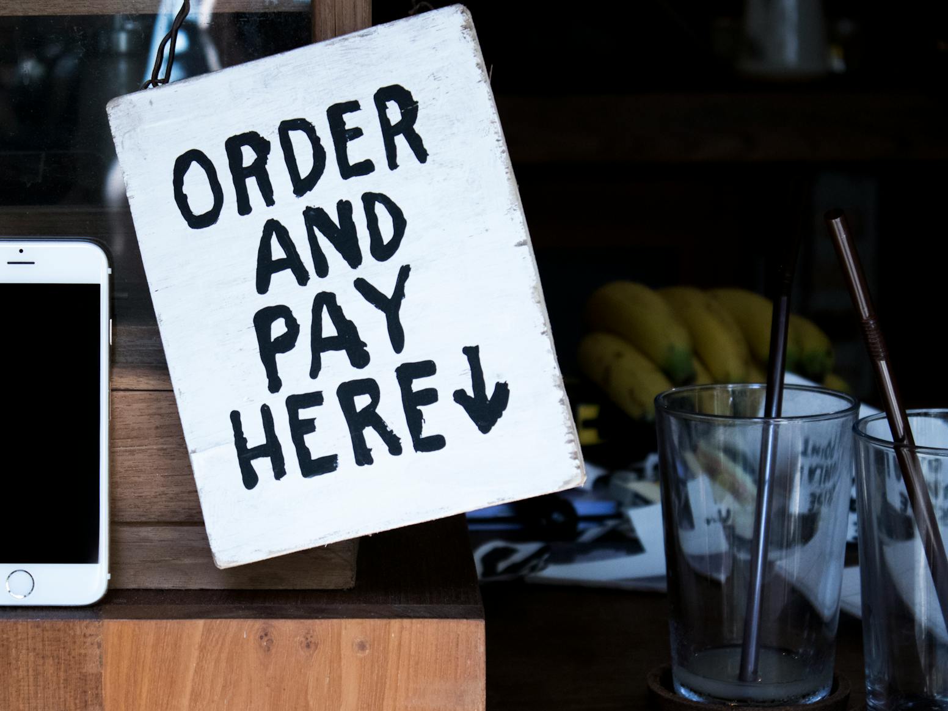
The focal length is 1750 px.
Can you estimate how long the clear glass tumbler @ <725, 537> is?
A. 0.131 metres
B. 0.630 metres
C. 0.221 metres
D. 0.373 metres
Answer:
A. 0.131 metres
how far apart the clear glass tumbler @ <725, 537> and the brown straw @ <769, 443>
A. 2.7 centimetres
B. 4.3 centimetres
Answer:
B. 4.3 centimetres
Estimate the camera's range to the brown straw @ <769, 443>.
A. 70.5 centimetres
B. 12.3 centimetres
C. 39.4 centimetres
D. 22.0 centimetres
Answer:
A. 70.5 centimetres
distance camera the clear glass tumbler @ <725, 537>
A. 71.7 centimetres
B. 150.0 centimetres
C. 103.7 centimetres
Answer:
A. 71.7 centimetres
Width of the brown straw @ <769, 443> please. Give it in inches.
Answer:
0.2 inches
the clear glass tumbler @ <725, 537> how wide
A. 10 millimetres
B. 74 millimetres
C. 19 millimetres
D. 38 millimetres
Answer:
B. 74 millimetres
